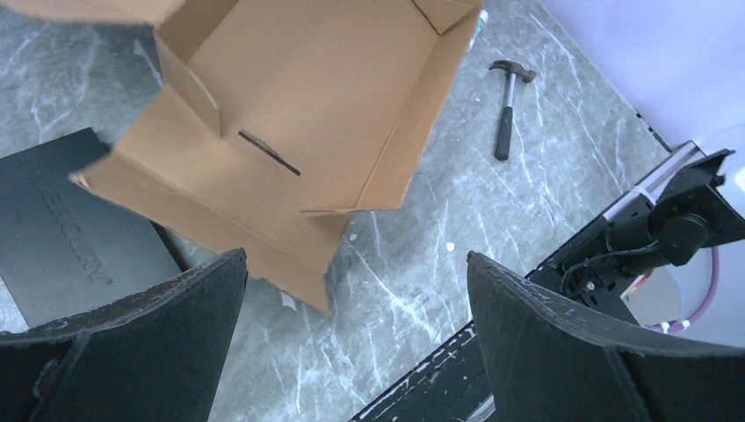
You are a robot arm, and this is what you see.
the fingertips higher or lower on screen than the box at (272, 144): lower
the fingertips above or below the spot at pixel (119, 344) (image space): above
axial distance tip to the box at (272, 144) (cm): 16.4
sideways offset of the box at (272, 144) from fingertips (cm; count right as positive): -7.9
